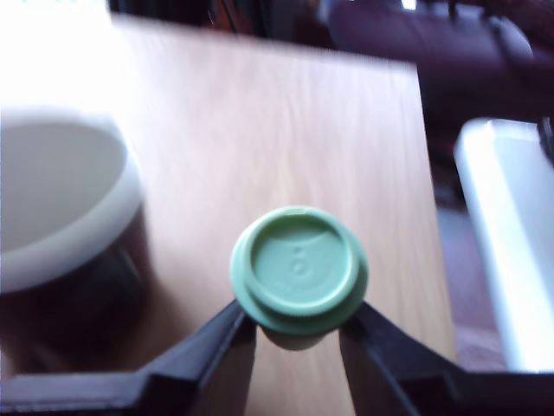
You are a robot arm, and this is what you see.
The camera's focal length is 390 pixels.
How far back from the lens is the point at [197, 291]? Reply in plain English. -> I'd say 202 millimeters.
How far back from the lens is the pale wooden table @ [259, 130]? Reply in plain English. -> I'd say 299 millimeters.
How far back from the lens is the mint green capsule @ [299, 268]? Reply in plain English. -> I'd say 99 millimeters.
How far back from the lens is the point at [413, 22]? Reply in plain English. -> I'd say 1144 millimeters.
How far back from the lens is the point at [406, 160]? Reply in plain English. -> I'd say 288 millimeters.
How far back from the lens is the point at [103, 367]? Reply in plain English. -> I'd say 172 millimeters.
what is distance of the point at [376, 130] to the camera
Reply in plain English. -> It's roughly 311 millimeters from the lens.
